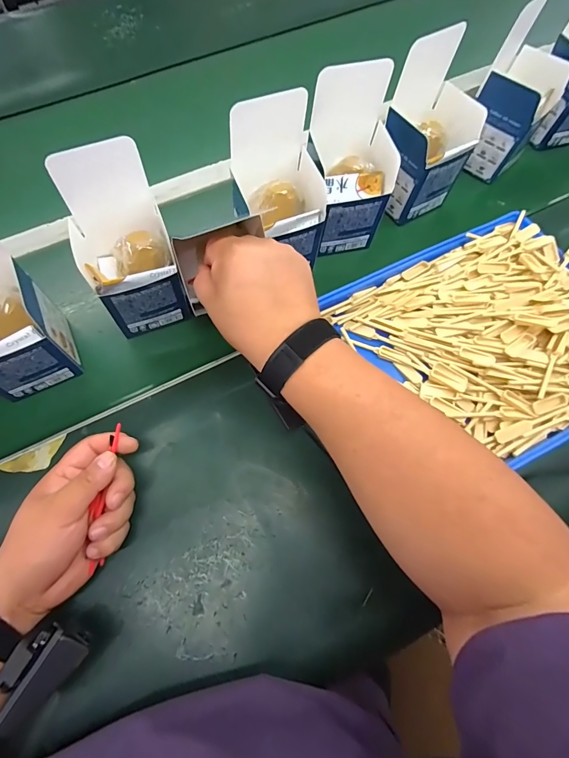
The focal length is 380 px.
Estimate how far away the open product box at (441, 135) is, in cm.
45.4
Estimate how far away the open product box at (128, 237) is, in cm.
38.9
